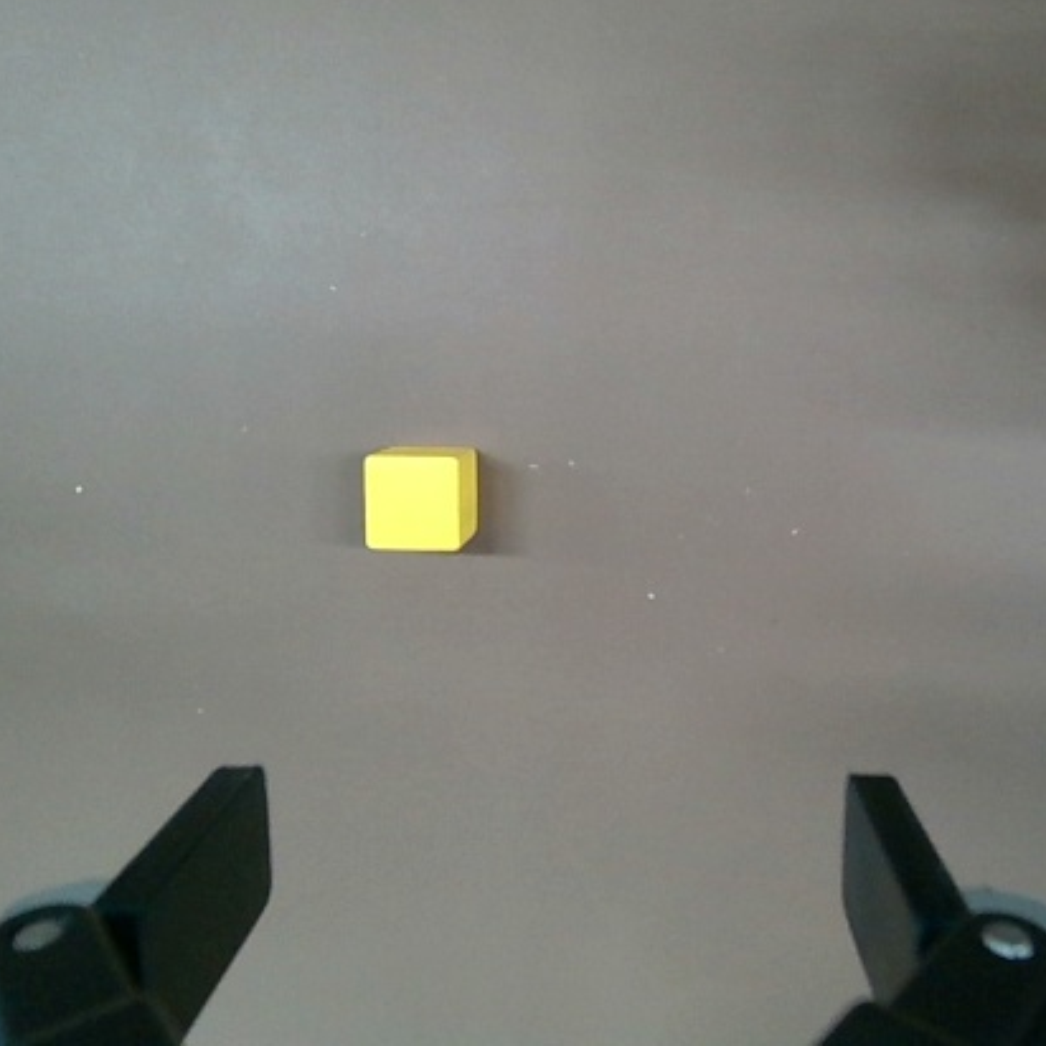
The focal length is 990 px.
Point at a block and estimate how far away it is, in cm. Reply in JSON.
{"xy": [425, 496], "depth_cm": 50.9}
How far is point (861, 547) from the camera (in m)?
0.552
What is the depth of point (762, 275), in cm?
54.0
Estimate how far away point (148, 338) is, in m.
0.557
